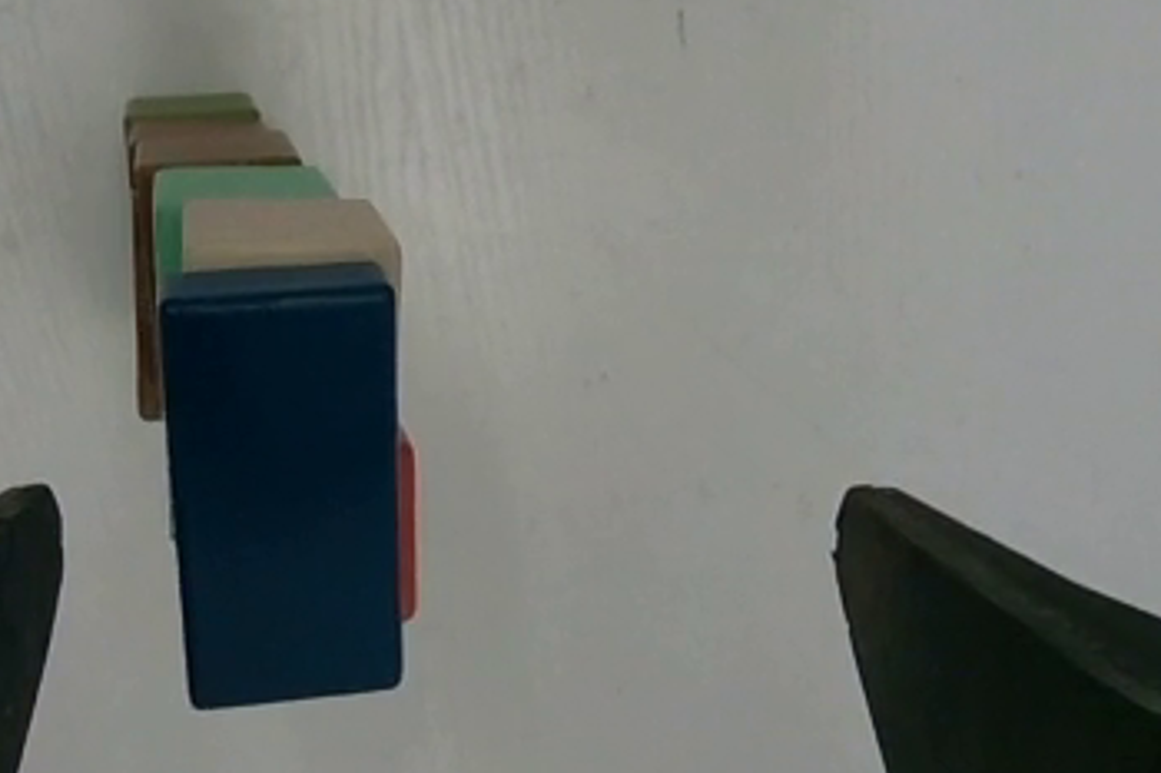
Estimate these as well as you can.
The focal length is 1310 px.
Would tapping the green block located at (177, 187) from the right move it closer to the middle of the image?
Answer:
No
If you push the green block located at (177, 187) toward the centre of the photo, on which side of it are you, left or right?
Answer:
Left
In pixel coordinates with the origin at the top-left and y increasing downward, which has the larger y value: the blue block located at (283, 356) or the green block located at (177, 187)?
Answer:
The blue block
